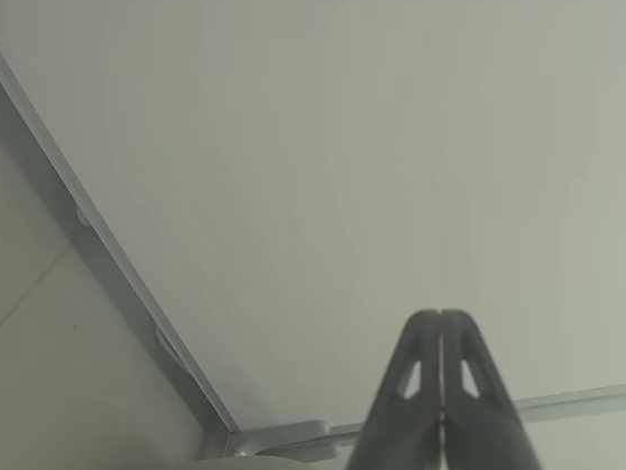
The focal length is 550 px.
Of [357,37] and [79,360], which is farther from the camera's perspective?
[79,360]

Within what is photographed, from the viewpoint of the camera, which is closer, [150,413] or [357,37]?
[357,37]

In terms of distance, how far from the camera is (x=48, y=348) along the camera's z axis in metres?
0.750

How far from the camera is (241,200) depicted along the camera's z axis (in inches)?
29.63

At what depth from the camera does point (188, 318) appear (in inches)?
34.62

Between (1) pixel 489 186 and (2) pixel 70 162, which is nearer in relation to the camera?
(1) pixel 489 186

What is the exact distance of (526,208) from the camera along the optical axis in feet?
2.111

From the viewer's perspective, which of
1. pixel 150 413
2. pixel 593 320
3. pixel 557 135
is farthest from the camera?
pixel 150 413

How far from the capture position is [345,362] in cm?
84.9

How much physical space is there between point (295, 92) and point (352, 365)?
16.43 inches

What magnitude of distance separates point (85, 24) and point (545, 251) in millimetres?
592

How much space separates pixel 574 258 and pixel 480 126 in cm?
22.6

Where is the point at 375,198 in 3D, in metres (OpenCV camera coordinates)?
(0.079, -0.047, 0.697)

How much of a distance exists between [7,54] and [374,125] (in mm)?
415

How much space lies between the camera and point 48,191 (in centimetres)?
79.4

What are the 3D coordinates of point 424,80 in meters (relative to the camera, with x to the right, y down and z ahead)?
(0.121, -0.170, 0.597)

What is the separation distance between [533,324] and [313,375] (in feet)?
1.149

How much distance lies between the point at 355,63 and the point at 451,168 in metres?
0.163

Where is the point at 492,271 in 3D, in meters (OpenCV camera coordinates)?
(0.241, 0.050, 0.715)

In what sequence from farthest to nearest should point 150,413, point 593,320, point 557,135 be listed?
1. point 150,413
2. point 593,320
3. point 557,135

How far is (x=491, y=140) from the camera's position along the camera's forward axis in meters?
0.611

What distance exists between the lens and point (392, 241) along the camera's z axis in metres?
0.725

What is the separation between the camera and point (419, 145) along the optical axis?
0.640 metres
